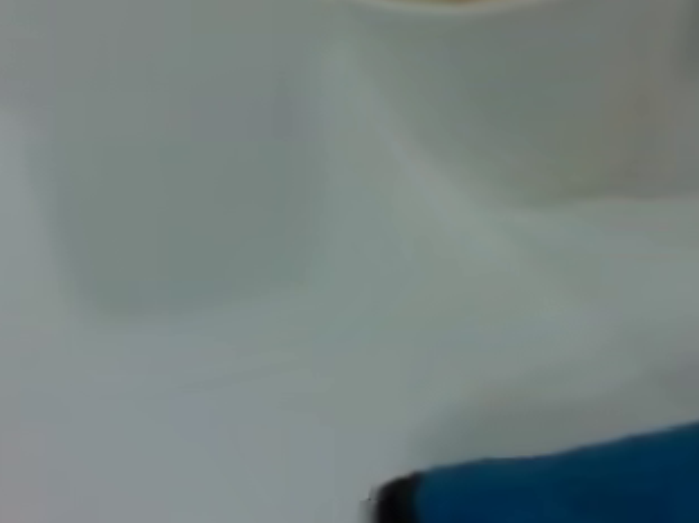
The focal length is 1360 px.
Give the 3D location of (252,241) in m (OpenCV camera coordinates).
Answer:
(-0.020, -0.004, 0.281)

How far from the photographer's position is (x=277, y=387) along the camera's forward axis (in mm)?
267

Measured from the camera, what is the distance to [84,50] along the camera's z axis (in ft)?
1.017

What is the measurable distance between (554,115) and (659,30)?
2.3 centimetres

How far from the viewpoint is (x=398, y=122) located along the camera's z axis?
27.9cm

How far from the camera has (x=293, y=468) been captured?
259mm

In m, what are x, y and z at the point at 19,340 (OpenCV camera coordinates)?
(-0.069, 0.016, 0.283)

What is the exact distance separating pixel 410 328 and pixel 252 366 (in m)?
0.032

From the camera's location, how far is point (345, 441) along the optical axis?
259mm

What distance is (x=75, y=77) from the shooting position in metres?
0.307

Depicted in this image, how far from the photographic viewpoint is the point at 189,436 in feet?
0.874

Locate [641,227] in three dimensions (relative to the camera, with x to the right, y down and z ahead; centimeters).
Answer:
(5.7, -0.7, 26.4)

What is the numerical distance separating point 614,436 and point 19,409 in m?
0.119

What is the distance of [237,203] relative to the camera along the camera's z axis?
0.937 feet

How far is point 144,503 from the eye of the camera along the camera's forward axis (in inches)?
10.35

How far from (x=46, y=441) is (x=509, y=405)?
0.093 m

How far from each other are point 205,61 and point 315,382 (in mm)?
81

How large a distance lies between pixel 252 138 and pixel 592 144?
0.076 meters
